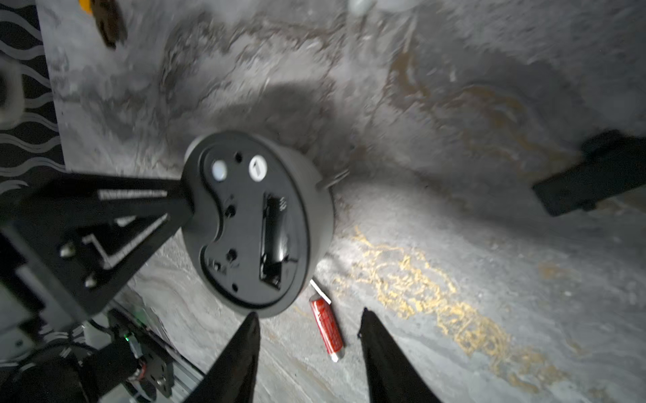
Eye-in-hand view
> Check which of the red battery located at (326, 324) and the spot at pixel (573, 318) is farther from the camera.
the red battery located at (326, 324)
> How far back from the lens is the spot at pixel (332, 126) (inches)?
6.3 in
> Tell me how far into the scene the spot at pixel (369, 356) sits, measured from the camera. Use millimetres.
84 mm
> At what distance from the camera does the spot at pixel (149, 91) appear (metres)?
0.267 m
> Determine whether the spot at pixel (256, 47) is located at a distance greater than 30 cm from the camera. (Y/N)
N
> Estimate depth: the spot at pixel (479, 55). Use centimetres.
11.5 cm
